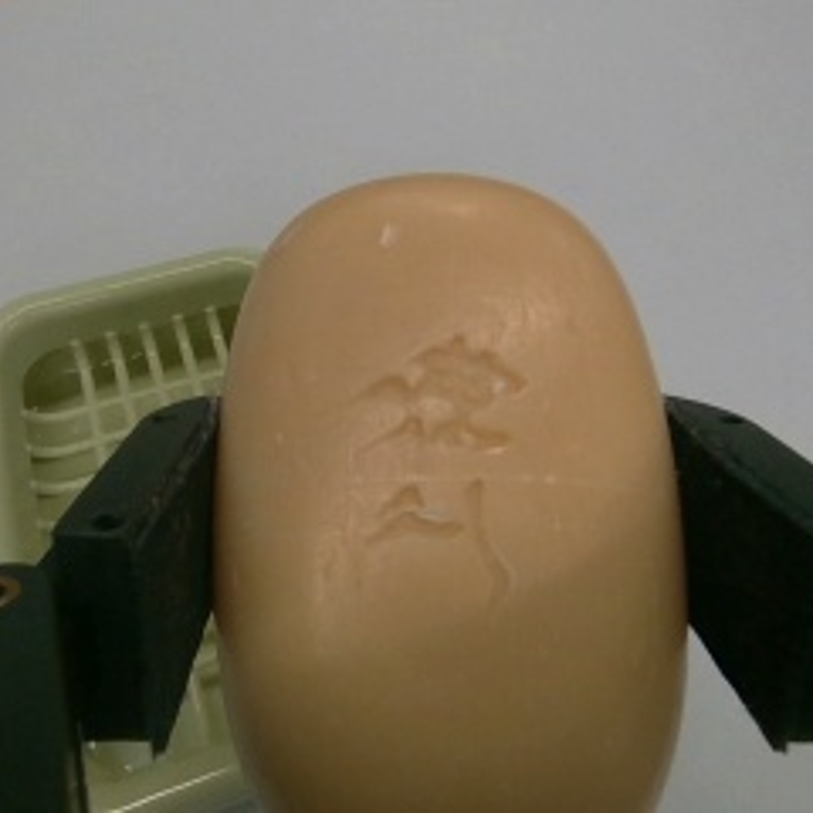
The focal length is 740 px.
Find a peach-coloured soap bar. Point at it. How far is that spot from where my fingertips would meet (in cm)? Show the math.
Where the fingertips would meet: at (422, 455), depth ≈ 11.4 cm
Peach-coloured soap bar: at (452, 614), depth ≈ 7.2 cm
Forward = object depth - fingertip depth = 7.2 - 11.4 = -4.2 cm
Right of the fingertips ≈ 0.0 cm
Down from the fingertips ≈ 1.3 cm
Straight-line distance = sqrt(forward^2 + right^2 + down^2) = sqrt((-4.2)^2 + 0.0^2 + 1.3^2) = 4.4 cm
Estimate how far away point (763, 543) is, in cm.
7.4
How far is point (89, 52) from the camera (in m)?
0.273
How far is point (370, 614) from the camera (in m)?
0.073
